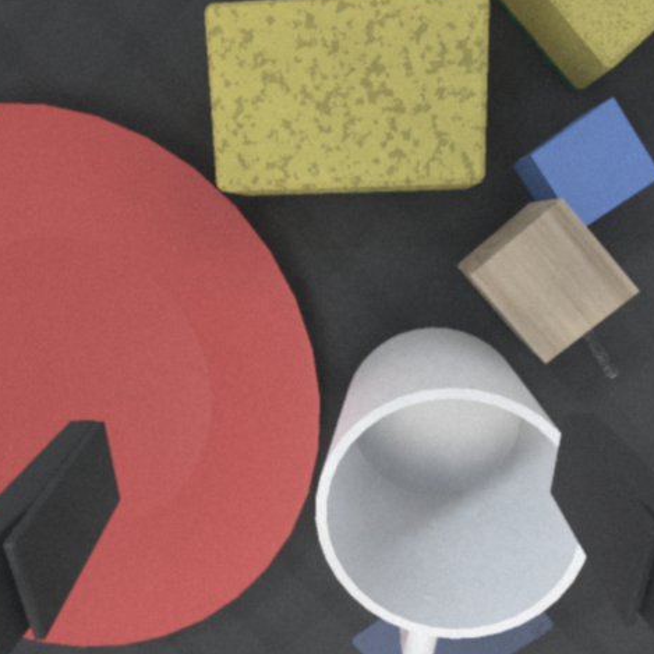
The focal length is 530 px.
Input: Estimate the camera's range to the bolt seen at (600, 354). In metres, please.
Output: Approximately 0.221m
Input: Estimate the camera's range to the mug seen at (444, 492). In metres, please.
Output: Approximately 0.244m
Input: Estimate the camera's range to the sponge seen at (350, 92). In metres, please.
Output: Approximately 0.184m
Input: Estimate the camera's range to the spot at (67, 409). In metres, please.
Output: Approximately 0.262m
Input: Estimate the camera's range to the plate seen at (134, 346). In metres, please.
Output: Approximately 0.251m
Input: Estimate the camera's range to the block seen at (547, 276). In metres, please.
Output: Approximately 0.180m
